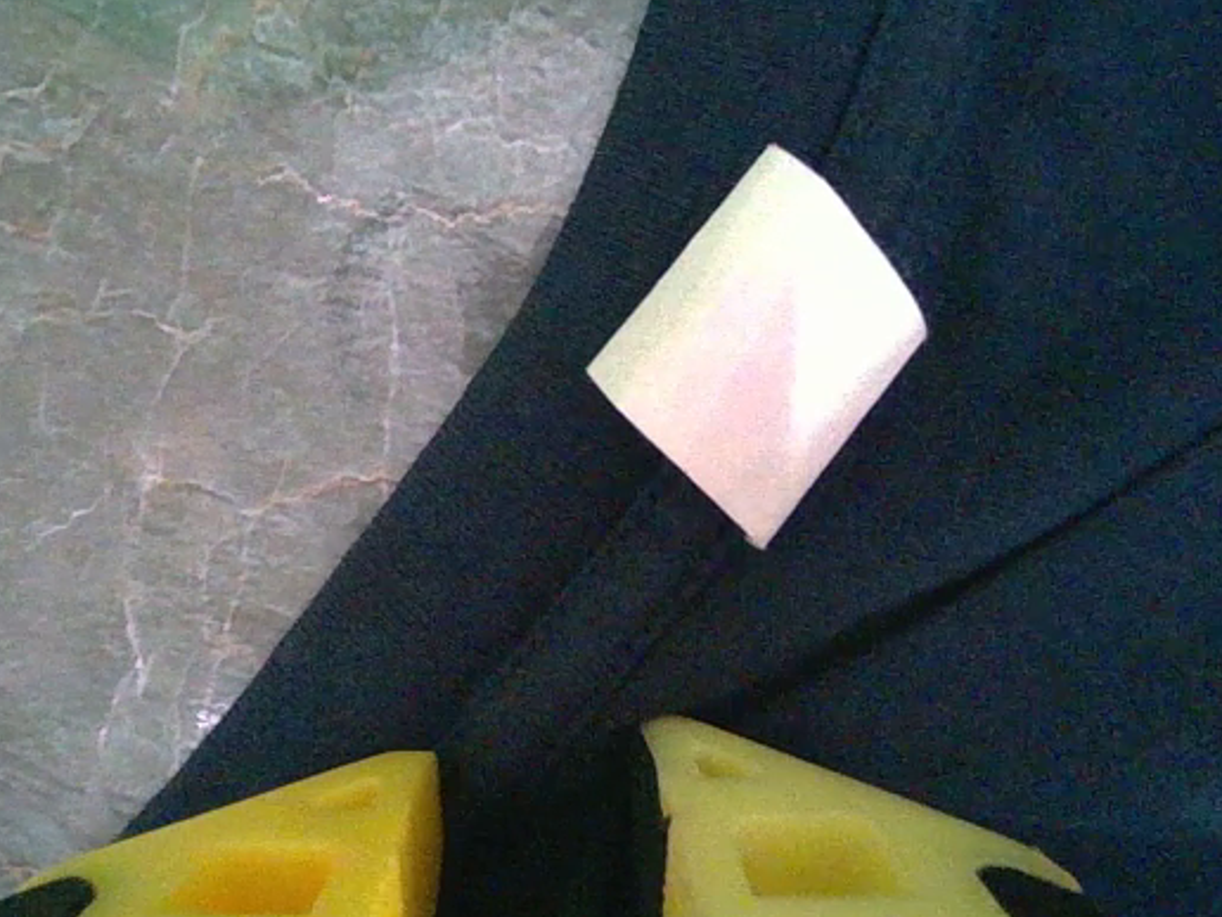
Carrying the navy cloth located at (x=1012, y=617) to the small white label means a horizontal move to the left in the frame.
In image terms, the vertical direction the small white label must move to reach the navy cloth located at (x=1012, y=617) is down.
